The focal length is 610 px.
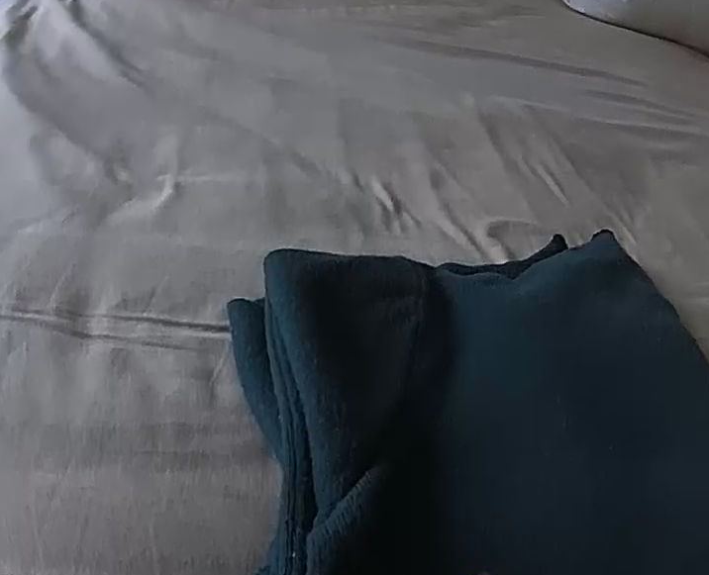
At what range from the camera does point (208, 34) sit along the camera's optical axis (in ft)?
2.172

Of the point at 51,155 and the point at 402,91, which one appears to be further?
the point at 402,91

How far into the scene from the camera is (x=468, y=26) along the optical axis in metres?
0.866

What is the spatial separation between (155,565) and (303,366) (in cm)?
8.4

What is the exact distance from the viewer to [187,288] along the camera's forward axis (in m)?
0.293

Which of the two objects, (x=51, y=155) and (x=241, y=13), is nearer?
(x=51, y=155)

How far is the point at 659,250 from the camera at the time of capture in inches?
16.48

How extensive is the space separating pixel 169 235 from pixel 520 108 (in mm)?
410

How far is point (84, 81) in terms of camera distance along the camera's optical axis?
1.693ft

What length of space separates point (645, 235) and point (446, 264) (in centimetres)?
20.8

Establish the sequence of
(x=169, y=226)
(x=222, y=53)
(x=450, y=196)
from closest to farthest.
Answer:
(x=169, y=226)
(x=450, y=196)
(x=222, y=53)

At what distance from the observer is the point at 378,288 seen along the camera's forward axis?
0.244m

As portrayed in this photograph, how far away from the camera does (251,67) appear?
573 mm

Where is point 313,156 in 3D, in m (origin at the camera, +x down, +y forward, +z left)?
(-0.093, 0.428, 0.026)

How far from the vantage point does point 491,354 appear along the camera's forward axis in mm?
239

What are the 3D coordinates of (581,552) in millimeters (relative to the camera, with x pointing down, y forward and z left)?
(83, 182, -81)

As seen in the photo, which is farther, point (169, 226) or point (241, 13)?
point (241, 13)

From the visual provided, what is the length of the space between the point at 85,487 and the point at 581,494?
18.2 centimetres

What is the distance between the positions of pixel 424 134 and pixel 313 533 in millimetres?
389

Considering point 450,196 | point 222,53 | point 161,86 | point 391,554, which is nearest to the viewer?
point 391,554

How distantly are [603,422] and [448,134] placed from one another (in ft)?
1.071

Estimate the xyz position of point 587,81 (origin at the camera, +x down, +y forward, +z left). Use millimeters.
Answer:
(-276, 734, -318)

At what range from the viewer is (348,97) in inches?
20.98
